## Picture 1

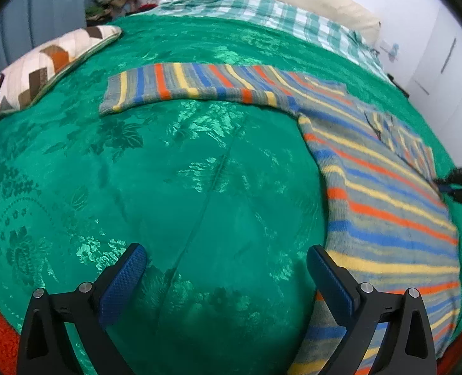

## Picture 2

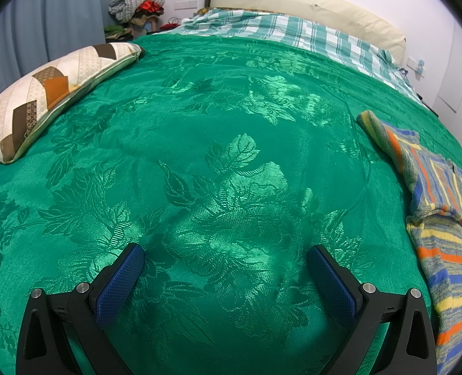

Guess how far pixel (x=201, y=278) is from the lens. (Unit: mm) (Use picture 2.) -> About 87 mm.
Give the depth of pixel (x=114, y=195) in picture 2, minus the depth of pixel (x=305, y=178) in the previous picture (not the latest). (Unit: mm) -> -54 mm.
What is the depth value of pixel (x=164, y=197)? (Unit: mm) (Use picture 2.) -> About 112 mm.
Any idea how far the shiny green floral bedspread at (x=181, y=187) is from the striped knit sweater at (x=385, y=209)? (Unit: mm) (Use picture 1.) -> About 207 mm.
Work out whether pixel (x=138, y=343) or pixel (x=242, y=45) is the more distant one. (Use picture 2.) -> Pixel (x=242, y=45).
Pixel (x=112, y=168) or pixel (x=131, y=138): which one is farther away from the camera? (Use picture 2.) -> Pixel (x=131, y=138).
